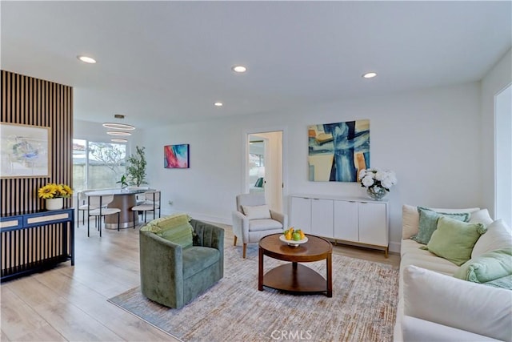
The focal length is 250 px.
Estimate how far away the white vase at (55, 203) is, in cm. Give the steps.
Endpoints: (45, 203), (63, 203)
Physical size ~ 23.1 cm
Apparent size = 63 - 45 = 18 px
Depth = focal length * physical size / apparent size = 250 * 23.1 / 18 = 320.8 cm
